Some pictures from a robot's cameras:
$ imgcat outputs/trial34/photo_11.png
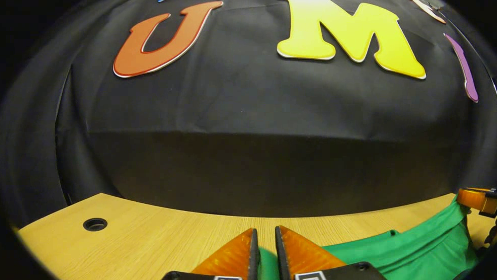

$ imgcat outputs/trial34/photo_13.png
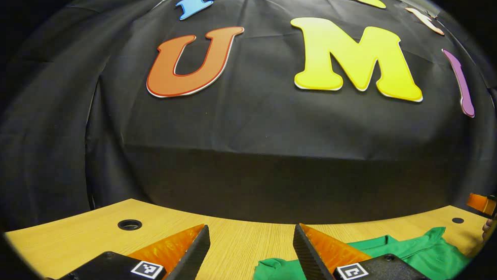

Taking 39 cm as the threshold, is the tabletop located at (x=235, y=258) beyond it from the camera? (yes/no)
no
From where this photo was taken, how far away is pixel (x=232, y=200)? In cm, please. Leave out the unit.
30.0
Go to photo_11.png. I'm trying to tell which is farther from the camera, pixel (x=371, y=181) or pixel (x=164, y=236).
pixel (x=371, y=181)
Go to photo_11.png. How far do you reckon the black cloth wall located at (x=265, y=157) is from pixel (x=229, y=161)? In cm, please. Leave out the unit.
5.6
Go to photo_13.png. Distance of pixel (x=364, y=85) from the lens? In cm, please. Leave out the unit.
27.5
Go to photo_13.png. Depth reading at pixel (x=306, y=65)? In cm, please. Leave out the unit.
31.3
